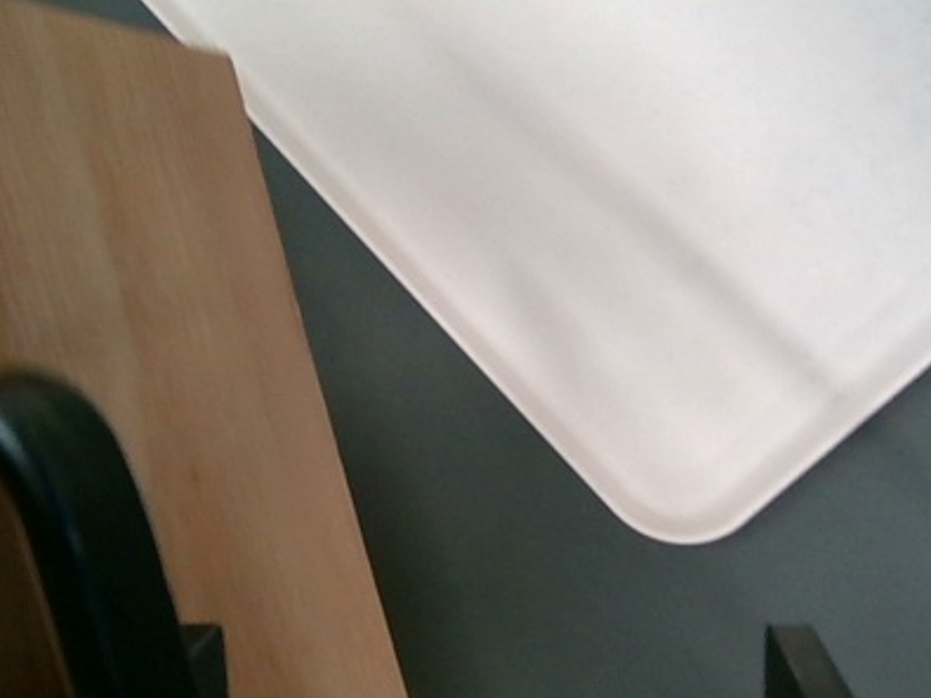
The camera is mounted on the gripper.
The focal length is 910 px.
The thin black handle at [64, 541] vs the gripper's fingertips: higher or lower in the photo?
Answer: higher
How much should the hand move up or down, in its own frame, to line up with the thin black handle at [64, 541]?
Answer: up 3.5 cm
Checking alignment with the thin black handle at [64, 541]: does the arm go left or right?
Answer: left
